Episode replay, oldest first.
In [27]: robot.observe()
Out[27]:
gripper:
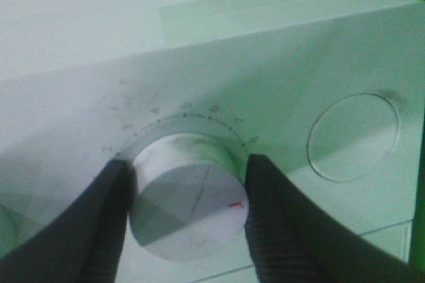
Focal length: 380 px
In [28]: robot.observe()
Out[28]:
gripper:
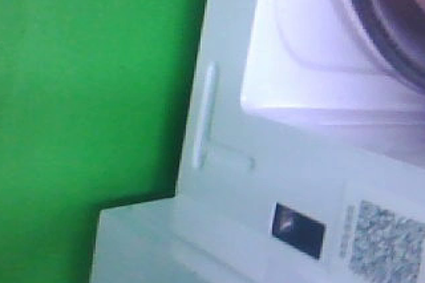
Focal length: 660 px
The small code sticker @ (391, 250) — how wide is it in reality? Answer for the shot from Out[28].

The small code sticker @ (391, 250) has a width of 24 millimetres.

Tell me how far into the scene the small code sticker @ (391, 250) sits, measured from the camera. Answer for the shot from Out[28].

Relative to the camera, the small code sticker @ (391, 250) sits at a depth of 189 millimetres.

